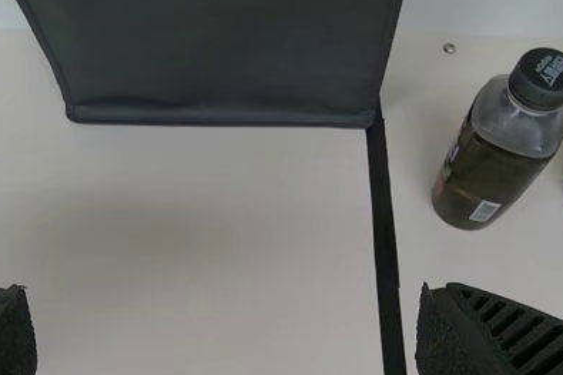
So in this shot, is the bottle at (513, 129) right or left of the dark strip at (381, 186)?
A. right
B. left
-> A.
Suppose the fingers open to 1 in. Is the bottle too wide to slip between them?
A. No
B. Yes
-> B.
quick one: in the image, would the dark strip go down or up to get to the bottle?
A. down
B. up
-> B.
